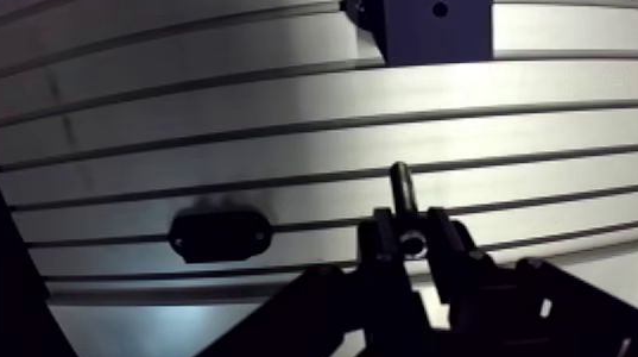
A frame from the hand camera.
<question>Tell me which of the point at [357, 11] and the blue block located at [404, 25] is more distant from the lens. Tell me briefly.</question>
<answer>Farther: the point at [357, 11]</answer>
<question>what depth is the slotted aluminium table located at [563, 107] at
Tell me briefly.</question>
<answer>Estimated at 38.0 cm.</answer>
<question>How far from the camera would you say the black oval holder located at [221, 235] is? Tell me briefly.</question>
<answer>42.7 cm, roughly.</answer>
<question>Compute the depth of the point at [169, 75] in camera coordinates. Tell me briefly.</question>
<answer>36.7 cm or so.</answer>
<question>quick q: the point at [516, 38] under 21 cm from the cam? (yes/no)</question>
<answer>no</answer>
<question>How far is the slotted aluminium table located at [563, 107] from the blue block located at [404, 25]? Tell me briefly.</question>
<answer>Approximately 20.2 cm.</answer>
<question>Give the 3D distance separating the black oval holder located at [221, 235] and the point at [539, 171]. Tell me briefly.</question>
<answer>~31.4 cm</answer>
